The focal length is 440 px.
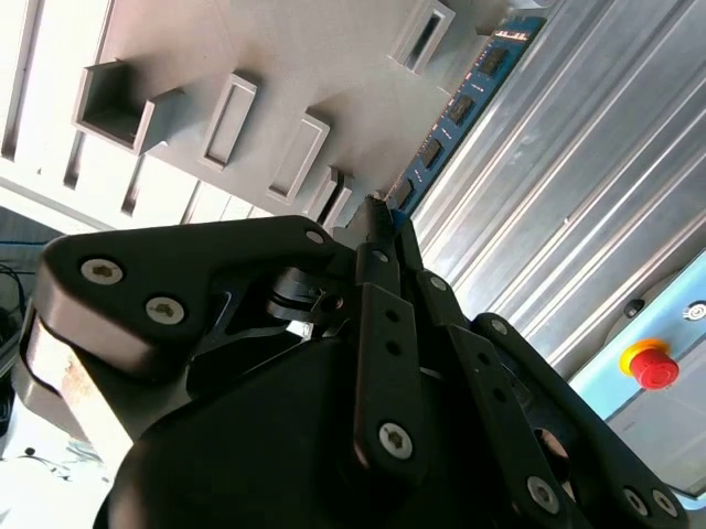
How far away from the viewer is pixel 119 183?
0.296 metres

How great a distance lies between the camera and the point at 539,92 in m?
0.269

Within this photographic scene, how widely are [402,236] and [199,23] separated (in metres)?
0.187

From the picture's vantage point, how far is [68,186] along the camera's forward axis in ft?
0.977

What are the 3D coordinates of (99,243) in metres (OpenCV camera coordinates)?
(-0.047, -0.003, 0.081)

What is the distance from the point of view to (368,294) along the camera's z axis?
9.7 centimetres

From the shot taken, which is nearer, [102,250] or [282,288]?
[102,250]

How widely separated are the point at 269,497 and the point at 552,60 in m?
0.286

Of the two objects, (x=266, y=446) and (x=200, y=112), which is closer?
(x=266, y=446)

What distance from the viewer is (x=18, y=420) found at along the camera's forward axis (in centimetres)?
146.9

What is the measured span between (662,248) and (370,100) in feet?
0.805

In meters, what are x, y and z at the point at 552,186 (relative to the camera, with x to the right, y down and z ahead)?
(0.138, -0.051, 0.299)

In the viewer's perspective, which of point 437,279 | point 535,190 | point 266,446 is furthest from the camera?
point 535,190

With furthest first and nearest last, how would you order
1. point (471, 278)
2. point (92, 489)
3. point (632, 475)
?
point (92, 489) → point (471, 278) → point (632, 475)

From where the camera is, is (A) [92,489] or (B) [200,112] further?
(A) [92,489]

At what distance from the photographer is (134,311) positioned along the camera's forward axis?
2.82 inches

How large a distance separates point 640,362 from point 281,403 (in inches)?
13.18

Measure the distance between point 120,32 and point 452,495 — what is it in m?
0.284

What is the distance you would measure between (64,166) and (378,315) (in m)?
0.290

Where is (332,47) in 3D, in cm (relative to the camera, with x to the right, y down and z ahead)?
(-1.1, -12.3, 25.0)

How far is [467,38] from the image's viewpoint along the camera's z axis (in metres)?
0.248

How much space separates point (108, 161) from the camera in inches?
11.37

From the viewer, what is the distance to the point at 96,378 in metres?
0.070
